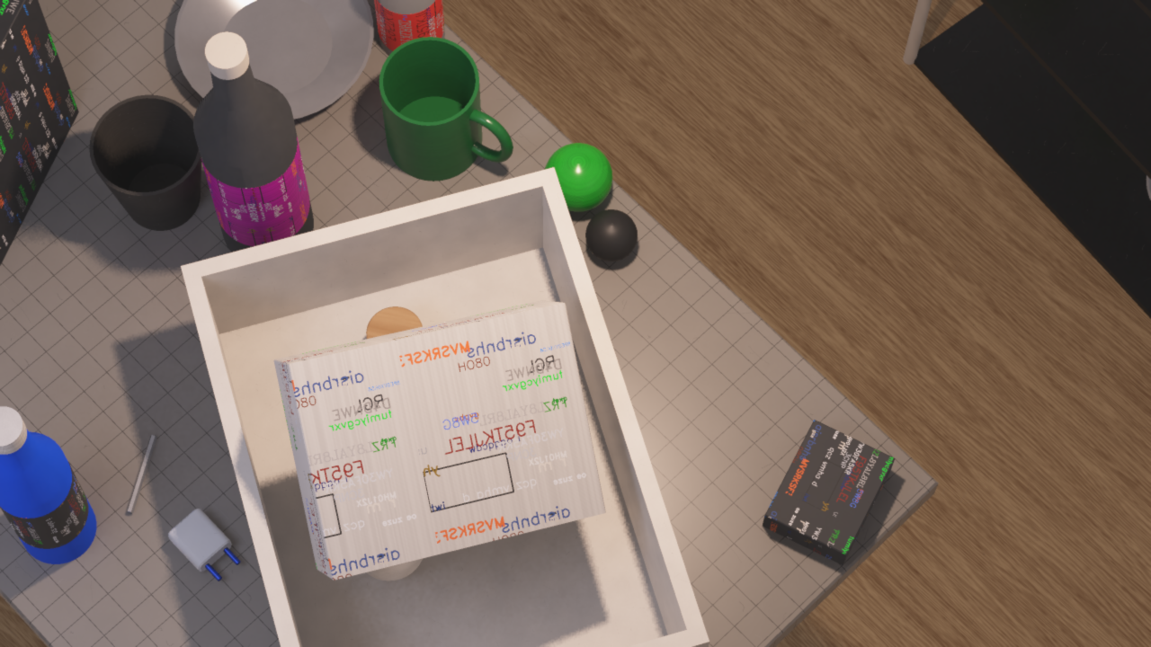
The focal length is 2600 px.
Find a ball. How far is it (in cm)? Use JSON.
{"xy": [582, 175], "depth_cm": 211.2}
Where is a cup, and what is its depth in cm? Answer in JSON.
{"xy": [149, 160], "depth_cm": 216.1}
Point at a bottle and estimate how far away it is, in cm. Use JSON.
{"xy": [42, 494], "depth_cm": 190.7}
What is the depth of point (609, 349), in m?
1.983
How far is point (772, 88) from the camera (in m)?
3.242
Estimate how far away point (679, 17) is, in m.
3.280
